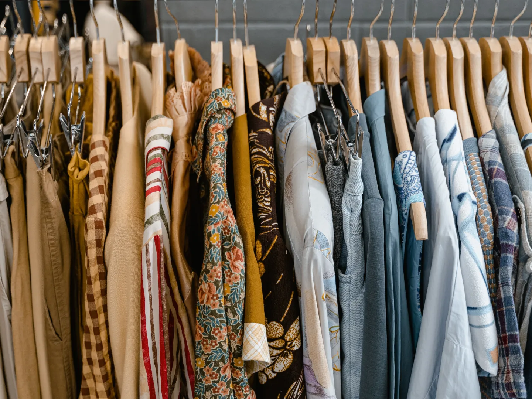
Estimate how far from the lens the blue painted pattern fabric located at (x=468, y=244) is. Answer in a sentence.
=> The camera is 26.0 in from the blue painted pattern fabric located at (x=468, y=244).
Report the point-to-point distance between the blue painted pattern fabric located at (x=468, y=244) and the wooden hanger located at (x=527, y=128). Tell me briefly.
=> roughly 7.5 in
